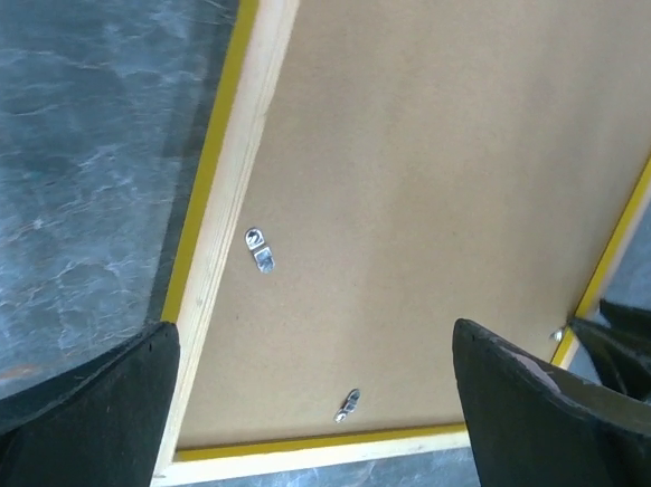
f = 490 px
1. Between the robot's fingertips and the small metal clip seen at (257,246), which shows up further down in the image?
the robot's fingertips
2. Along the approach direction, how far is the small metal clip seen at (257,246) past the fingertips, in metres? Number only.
0.071
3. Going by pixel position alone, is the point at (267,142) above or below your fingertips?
above
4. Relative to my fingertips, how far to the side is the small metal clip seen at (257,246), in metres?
left: 0.026
